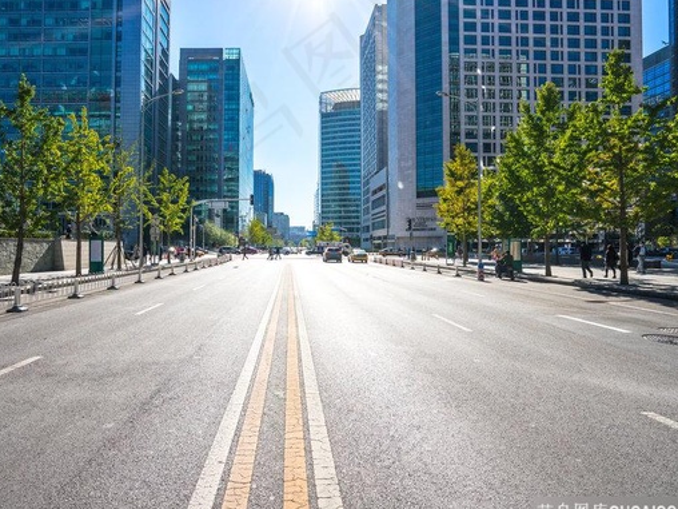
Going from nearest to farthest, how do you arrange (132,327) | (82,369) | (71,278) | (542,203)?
1. (82,369)
2. (132,327)
3. (71,278)
4. (542,203)

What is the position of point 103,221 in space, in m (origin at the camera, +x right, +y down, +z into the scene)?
(-30.70, -4.36, 60.92)

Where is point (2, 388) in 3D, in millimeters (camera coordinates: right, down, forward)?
(-4018, 1591, 5524)

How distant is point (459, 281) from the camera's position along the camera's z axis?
2783 cm

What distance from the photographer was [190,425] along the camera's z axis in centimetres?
447

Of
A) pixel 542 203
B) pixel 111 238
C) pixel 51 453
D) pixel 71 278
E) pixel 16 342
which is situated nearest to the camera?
pixel 51 453

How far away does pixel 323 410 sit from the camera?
5033 millimetres

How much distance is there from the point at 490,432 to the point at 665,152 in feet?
74.7

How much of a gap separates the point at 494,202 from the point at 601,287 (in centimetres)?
2500

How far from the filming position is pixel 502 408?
17.4ft

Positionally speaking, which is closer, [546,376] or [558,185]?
[546,376]

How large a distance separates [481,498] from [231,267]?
40.8 metres

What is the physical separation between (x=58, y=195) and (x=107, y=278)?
5053mm

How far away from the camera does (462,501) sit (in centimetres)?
331

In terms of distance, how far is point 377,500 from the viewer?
3.25m

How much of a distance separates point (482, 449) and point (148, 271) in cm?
3475

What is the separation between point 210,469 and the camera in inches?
141

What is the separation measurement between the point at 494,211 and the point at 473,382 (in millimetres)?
43615

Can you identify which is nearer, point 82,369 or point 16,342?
point 82,369

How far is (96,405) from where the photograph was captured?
498 centimetres

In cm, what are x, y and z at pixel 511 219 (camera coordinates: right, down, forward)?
(1524, -317, 4549)

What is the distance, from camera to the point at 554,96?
114 ft

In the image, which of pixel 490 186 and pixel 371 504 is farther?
pixel 490 186
